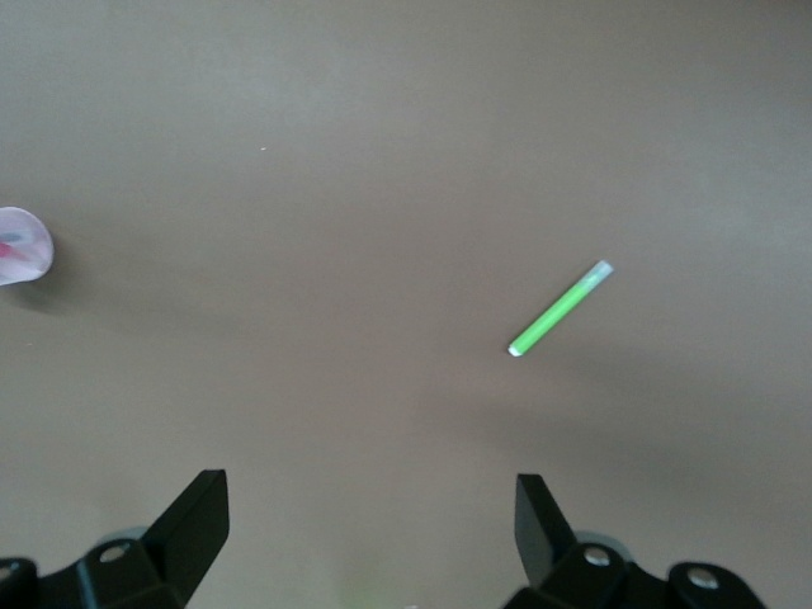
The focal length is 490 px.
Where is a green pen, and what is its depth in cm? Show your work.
Location: (523, 343)
Edge pixels: (511, 354), (608, 264)
Apparent size = √((608 - 511)² + (354 - 264)²) = 132 px
Real size ≈ 13.3 cm
Depth = focal length × real size / apparent size = 490 × 13.3 / 132 = 49.4 cm
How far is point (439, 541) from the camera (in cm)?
59.0
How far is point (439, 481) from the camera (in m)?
0.571
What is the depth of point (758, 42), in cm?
44.2
